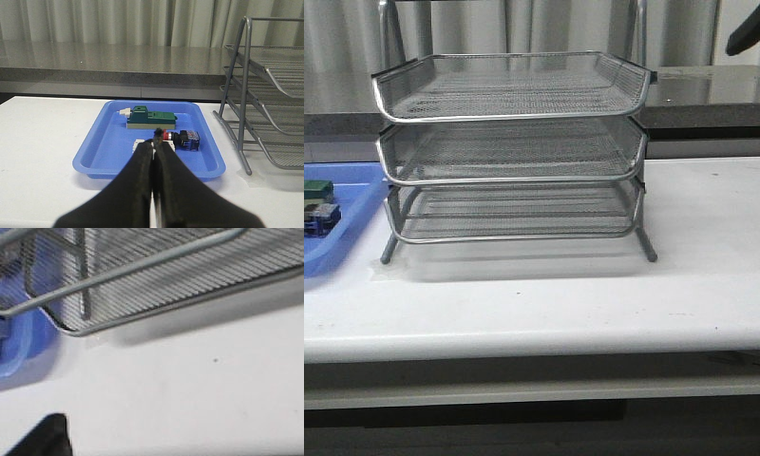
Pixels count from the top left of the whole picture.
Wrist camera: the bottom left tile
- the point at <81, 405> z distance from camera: 45.3cm
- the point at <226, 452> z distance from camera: 33.8cm
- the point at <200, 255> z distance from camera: 36.5cm
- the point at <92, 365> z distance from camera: 45.2cm
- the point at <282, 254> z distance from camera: 31.7cm
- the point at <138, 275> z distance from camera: 41.3cm
